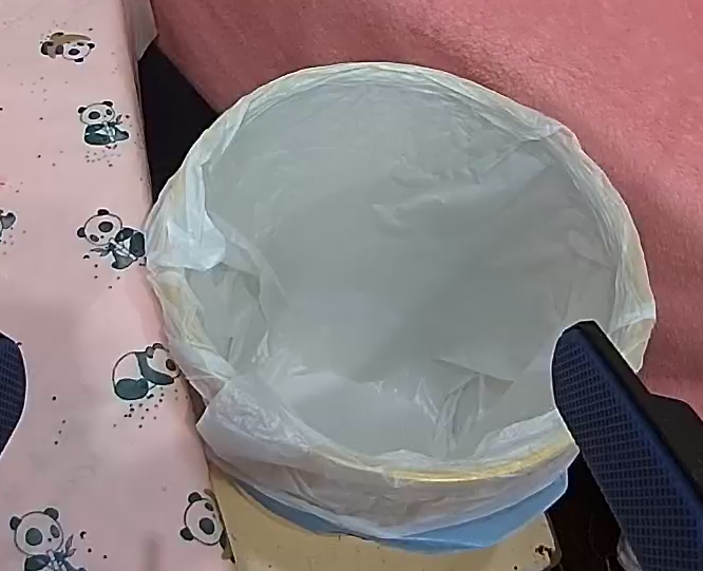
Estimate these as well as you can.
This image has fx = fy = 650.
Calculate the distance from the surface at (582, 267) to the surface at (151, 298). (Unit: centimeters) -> Close to 23.6 cm.
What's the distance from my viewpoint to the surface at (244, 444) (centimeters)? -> It's about 24.3 cm away.
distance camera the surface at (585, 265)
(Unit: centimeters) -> 36.2 cm.
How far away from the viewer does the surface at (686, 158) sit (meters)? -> It's roughly 0.341 m from the lens.
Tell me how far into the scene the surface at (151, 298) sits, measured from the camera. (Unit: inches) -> 11.1 in or so.
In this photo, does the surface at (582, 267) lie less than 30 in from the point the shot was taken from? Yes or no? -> yes
